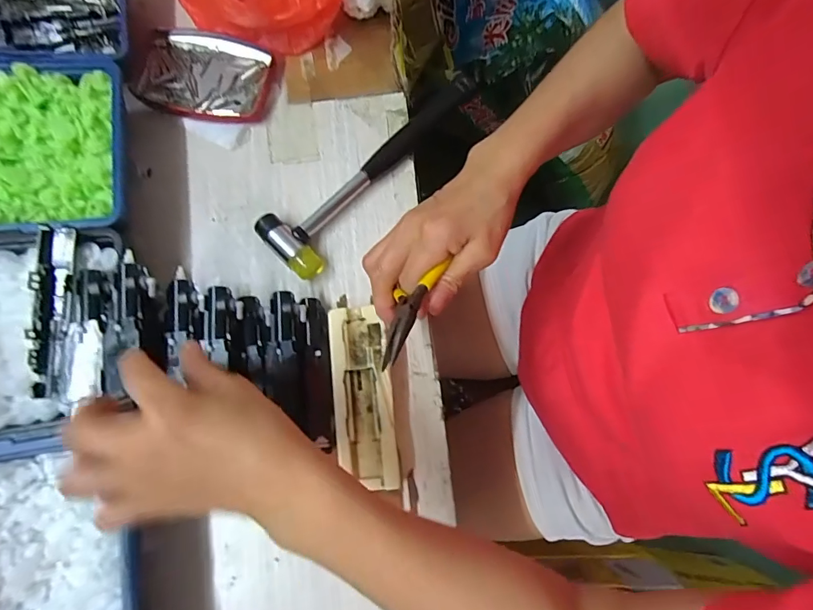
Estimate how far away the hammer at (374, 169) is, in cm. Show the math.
Edges: (264, 242), (477, 90)
Real size across the line of sight ≈ 23.0 cm
Size in pixels = sqrt((477 - 264)^2 + (242 - 90)^2) = 262 px
Focal length ≈ 430 px
Depth = focal length * real size / size in pixels = 430 * 23.0 / 262 = 37.7 cm
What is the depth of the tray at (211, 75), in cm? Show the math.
Edges: (144, 62), (271, 91)
Real size across the line of sight ≈ 12.1 cm
Size in pixels = sqrt((271 - 144)^2 + (91 - 62)^2) = 130 px
Depth = focal length * real size / size in pixels = 430 * 12.1 / 130 = 40.0 cm
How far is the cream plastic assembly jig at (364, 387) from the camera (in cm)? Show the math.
Edges: (351, 307), (371, 490)
Real size across the line of sight ≈ 14.5 cm
Size in pixels = sqrt((371 - 351)^2 + (490 - 307)^2) = 184 px
Depth = focal length * real size / size in pixels = 430 * 14.5 / 184 = 33.9 cm
